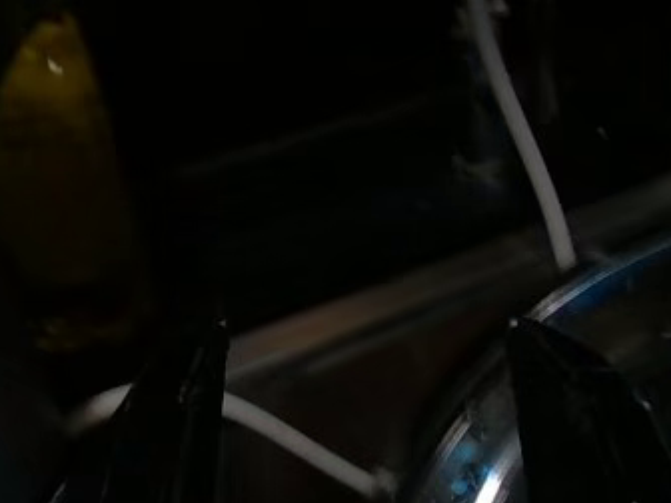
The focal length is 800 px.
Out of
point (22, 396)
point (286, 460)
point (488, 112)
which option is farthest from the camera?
point (488, 112)

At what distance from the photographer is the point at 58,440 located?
32.4cm

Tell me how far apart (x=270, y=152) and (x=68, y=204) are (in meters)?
0.143

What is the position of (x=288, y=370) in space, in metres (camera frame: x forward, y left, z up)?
(0.413, 0.025, -0.062)

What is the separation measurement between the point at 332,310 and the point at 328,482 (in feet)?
0.310

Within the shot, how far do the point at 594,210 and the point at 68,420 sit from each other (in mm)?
339

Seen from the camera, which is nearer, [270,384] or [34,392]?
[34,392]

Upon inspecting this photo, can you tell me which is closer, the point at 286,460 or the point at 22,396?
the point at 22,396

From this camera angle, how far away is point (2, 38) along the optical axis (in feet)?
1.219

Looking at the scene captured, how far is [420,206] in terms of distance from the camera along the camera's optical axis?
50.7 centimetres

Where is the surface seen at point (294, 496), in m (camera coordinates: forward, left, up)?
(0.386, 0.020, -0.120)

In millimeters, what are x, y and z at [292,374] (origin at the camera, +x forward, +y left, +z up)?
(414, 23, -64)

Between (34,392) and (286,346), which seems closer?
(34,392)

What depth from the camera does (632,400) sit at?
8.6cm

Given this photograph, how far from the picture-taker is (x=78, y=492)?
0.071 meters

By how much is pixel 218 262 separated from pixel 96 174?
0.101 metres

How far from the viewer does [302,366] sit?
416mm

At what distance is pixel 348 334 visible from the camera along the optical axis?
1.414 ft

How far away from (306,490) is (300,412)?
0.131 ft

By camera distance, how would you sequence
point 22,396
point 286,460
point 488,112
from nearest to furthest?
point 22,396 < point 286,460 < point 488,112

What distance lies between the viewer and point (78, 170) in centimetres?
39.5

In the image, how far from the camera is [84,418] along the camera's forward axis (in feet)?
1.142

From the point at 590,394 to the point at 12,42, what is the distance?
35.7cm
